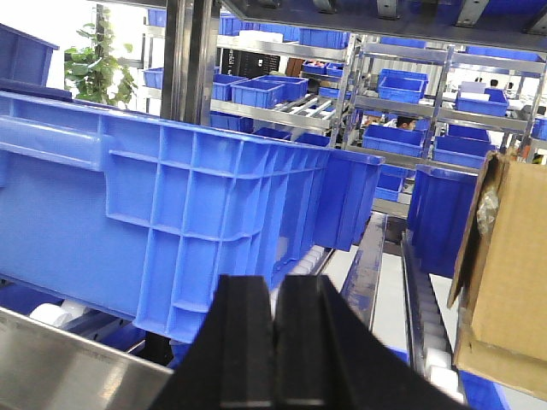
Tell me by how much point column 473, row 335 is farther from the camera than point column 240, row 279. 259 millimeters
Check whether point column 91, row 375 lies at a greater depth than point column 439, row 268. Nope
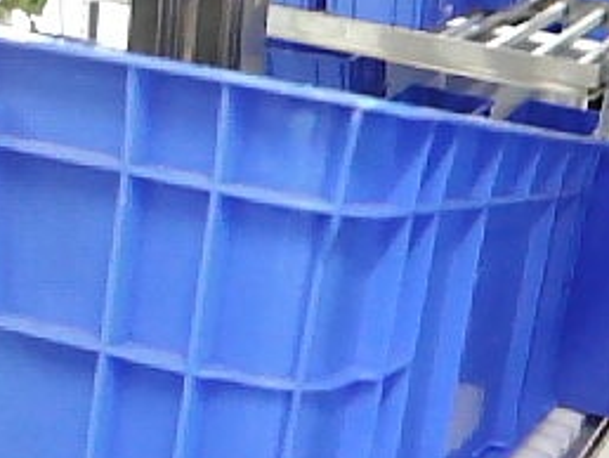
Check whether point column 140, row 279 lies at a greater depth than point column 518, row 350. Nope
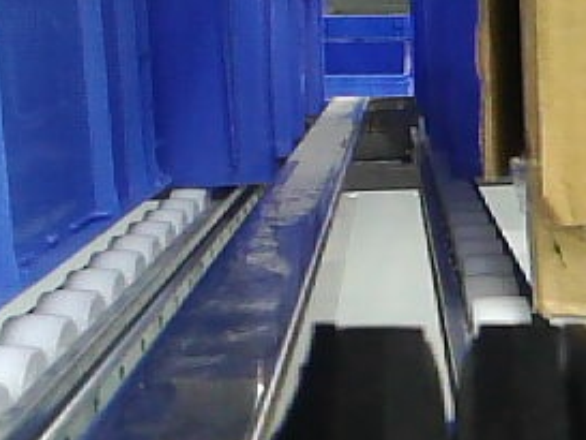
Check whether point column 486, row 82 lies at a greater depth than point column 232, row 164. Nope
